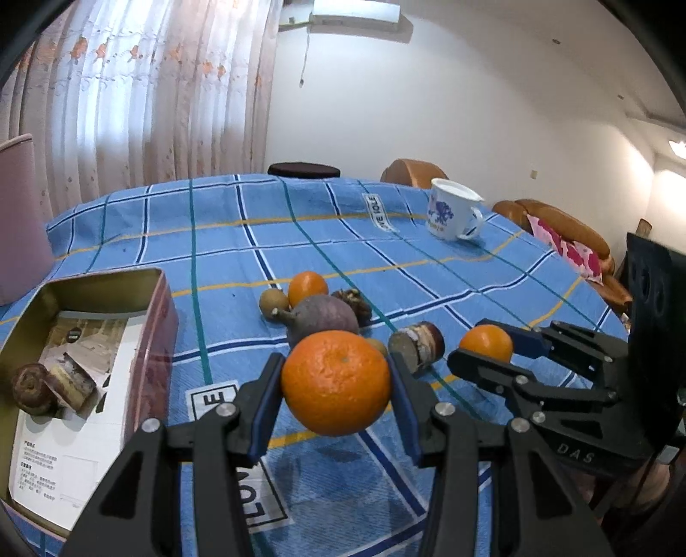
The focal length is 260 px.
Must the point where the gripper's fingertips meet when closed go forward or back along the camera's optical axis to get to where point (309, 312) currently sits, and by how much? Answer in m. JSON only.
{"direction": "forward", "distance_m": 0.033}

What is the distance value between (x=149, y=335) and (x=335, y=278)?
7.68 inches

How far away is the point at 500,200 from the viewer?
7.567 ft

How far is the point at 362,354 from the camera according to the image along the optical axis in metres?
0.102

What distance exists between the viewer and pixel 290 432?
13.4 centimetres

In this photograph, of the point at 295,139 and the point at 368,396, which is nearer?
the point at 368,396

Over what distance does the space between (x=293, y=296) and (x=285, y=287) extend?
43 millimetres

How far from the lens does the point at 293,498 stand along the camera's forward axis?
0.101m

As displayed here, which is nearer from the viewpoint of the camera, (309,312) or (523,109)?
(309,312)

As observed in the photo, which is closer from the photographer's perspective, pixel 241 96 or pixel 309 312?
pixel 309 312

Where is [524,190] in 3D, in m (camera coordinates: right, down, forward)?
(2.113, -1.145, 2.215)

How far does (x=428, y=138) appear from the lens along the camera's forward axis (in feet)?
6.880

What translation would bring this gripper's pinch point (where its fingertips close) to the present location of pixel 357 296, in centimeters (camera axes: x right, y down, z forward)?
(1.8, -3.2, 7.9)

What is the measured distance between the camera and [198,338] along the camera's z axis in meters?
0.180

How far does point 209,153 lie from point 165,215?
148.6cm

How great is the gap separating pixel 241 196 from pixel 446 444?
408 millimetres

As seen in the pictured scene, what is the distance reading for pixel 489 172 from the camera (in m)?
2.178

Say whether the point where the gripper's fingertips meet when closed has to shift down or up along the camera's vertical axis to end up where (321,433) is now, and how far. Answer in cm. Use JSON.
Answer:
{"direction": "down", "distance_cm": 2.2}

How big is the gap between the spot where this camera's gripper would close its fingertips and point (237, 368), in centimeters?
7.7

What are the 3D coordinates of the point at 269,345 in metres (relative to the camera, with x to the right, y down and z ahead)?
(-0.049, 0.039, 0.188)

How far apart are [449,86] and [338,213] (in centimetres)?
252.4

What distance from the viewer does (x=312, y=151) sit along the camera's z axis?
2.274m

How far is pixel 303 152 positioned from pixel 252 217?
229.2cm

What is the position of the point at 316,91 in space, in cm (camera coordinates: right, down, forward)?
(-17.9, -189.5, 193.4)

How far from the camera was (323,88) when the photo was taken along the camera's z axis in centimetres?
191.2

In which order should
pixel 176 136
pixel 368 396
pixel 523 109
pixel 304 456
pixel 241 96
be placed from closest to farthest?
pixel 368 396 < pixel 304 456 < pixel 176 136 < pixel 241 96 < pixel 523 109

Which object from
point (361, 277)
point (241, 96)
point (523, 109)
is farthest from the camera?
point (523, 109)
